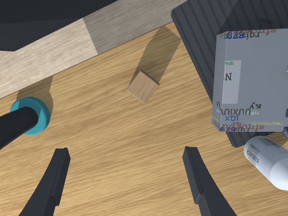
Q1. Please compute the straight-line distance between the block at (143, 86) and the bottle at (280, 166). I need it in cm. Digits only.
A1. 27.3

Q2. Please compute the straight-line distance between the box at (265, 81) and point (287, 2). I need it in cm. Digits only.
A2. 16.0

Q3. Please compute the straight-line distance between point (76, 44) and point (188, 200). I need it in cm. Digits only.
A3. 108.1

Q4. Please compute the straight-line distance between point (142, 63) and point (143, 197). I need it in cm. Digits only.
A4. 32.8

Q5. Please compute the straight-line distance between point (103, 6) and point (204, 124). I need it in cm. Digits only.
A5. 100.4

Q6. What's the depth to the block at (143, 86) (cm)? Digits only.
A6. 39.4

